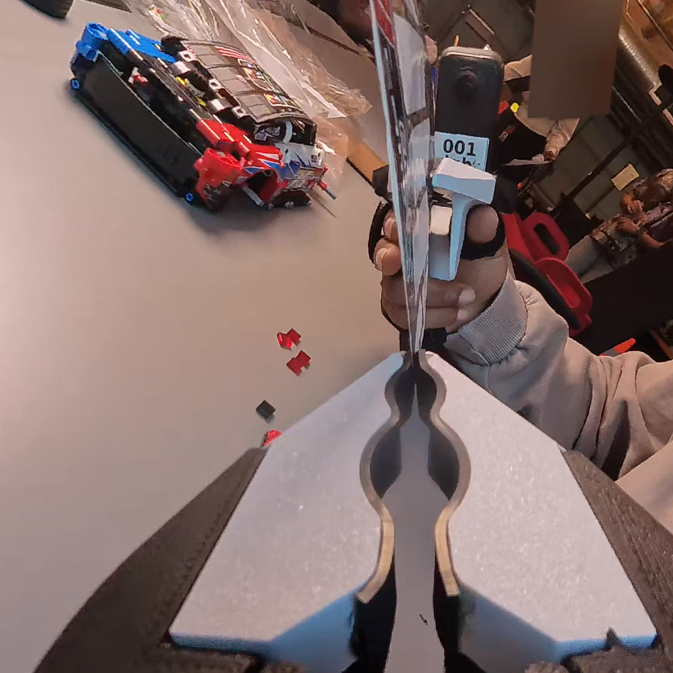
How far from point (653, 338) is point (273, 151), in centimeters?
Roughly 344.0 centimeters
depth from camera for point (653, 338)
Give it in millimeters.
Roughly 3103 millimeters
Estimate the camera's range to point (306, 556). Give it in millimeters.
Roughly 73 millimeters
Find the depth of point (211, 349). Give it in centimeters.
Roughly 28.3 centimeters
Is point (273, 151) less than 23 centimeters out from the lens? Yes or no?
No
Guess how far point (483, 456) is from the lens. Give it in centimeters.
Roughly 8.9 centimeters
